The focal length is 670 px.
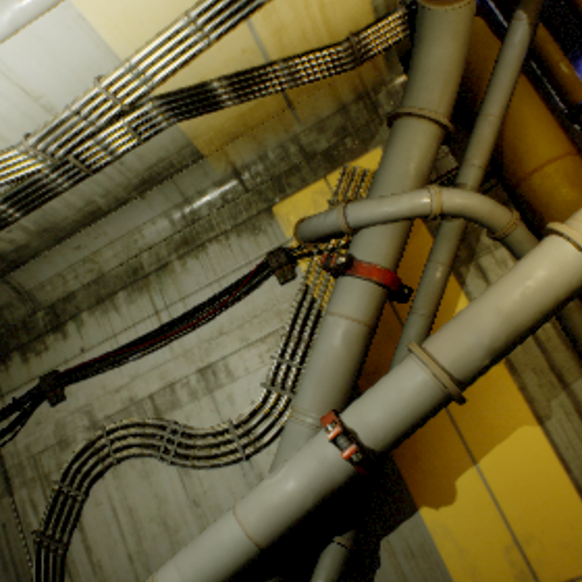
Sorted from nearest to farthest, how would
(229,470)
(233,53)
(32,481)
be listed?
(233,53) < (229,470) < (32,481)

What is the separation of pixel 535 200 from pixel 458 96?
4.53ft

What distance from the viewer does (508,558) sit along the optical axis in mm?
5964

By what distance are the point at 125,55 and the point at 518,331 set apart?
3.84 meters

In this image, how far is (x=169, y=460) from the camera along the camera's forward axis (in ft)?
22.4

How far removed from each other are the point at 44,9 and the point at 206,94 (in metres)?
1.98

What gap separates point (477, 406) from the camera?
20.8ft

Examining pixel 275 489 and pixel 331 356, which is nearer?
pixel 275 489

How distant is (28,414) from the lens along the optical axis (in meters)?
7.43

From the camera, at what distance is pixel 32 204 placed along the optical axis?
645cm

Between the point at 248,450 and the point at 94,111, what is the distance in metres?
3.54

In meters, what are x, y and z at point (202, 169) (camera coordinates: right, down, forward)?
(-1.01, -1.32, 7.37)

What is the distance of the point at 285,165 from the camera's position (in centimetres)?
743

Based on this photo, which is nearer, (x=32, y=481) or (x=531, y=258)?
(x=531, y=258)

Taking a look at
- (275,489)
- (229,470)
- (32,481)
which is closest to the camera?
(275,489)

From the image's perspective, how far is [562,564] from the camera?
5860 millimetres

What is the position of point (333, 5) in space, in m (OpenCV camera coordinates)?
(0.34, -2.50, 6.07)

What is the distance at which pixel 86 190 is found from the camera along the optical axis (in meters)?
6.80

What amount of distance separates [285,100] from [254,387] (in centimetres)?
299

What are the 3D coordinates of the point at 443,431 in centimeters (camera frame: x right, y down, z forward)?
(141, 134, 636)

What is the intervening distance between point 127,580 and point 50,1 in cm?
550

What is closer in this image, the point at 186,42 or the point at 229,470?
the point at 186,42

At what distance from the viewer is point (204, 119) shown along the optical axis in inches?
262
